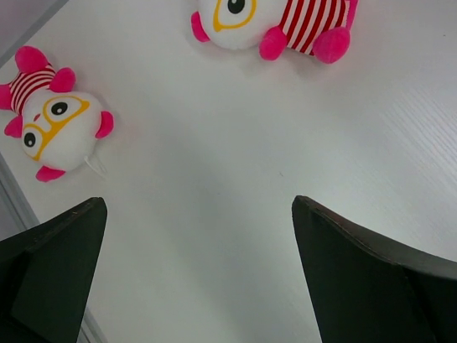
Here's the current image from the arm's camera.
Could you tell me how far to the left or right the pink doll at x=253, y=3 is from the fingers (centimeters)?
right: 6.2 cm
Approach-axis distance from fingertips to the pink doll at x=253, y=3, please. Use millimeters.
around 294 mm
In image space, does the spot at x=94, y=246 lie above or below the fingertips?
below
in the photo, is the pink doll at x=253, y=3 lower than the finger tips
no
